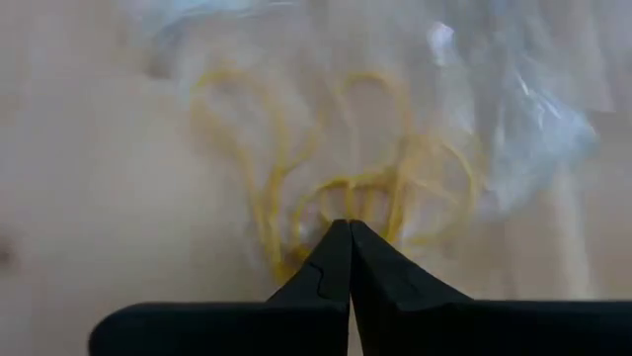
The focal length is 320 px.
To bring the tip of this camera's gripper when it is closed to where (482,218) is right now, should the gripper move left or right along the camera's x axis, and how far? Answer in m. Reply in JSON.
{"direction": "right", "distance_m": 0.059}

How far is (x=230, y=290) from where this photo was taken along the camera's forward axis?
0.099 meters

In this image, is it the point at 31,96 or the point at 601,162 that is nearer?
the point at 31,96

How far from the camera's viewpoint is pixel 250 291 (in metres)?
0.100

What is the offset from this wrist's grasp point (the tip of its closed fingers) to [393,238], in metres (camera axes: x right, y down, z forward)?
(0.018, 0.003, 0.010)

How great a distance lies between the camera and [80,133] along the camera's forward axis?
0.096 metres

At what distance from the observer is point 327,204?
4.52 inches

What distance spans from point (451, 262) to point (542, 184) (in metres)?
0.066

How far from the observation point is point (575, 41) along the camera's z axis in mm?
183

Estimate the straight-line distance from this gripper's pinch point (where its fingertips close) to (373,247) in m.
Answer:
0.028

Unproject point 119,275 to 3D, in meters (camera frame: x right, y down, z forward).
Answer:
(-0.057, 0.027, 0.091)

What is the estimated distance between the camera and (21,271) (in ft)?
0.277

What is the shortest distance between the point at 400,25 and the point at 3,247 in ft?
0.534

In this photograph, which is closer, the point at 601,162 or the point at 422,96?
the point at 422,96

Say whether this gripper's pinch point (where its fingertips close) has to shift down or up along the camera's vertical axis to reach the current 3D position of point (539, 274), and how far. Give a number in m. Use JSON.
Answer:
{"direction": "down", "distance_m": 0.021}

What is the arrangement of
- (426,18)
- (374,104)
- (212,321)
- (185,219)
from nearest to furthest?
1. (212,321)
2. (185,219)
3. (374,104)
4. (426,18)

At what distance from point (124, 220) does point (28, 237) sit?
0.024 meters

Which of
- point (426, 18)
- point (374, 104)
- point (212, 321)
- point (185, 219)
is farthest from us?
point (426, 18)

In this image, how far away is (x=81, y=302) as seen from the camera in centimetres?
8.7

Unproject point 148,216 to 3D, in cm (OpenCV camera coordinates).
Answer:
(-5.2, 1.1, 9.7)

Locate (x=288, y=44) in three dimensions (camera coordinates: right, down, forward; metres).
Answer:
(-0.012, -0.054, 0.126)

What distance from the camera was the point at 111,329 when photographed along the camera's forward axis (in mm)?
35

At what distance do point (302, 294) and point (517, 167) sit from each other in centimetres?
13.2

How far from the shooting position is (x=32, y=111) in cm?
9.4

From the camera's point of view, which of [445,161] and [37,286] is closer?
[37,286]

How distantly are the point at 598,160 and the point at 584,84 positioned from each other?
0.146ft

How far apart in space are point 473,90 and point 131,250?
6.04 inches
